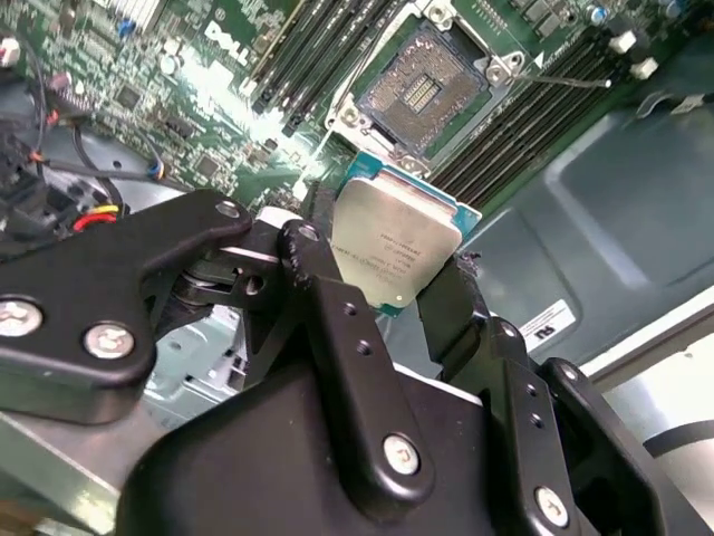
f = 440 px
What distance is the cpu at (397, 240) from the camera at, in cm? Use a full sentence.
The cpu at (397, 240) appears at a camera distance of 14.4 cm.
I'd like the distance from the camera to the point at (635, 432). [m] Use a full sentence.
From the viewpoint of this photo, the point at (635, 432) is 0.322 m away.
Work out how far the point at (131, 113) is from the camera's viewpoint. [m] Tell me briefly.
The point at (131, 113) sits 0.266 m from the camera.
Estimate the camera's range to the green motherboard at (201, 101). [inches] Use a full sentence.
In this image, the depth of the green motherboard at (201, 101) is roughly 10.3 in.
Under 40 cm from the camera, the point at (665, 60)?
yes
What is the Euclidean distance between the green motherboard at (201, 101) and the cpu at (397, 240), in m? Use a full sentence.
A string stretched from the green motherboard at (201, 101) to the cpu at (397, 240) would measure 0.181 m.
